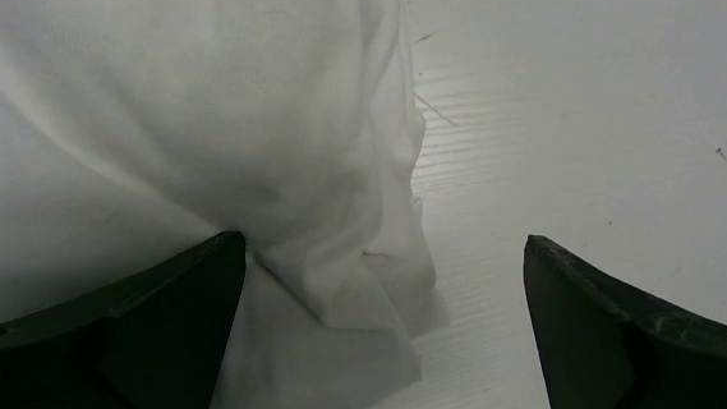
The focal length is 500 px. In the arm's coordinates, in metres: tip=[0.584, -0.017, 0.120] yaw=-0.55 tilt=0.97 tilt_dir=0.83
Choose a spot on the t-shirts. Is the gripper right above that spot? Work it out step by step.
T-shirts: at (192, 45)
Spot straight below the gripper: (363, 242)
Error right in the image ≈ -0.054 m
Error up in the image ≈ 0.056 m
Image right, in the arm's axes = (cos(yaw), sin(yaw)) = (cos(-0.55), sin(-0.55)) = (0.853, -0.523)
Image up, in the arm's axes = (-sin(yaw), cos(yaw)) = (0.523, 0.853)
Move = error right × image right + error up × image up = -0.054 × (0.853, -0.523) + 0.056 × (0.523, 0.853) = (-0.017, 0.076) m
Goal = tip + move = (0.584, -0.017) + (-0.017, 0.076) = (0.567, 0.059) m
Distance to move = √((-0.017)² + 0.076²) = 0.078 m
Lined up (within 0.02 m)? 0.078 ≥ 0.02, so no
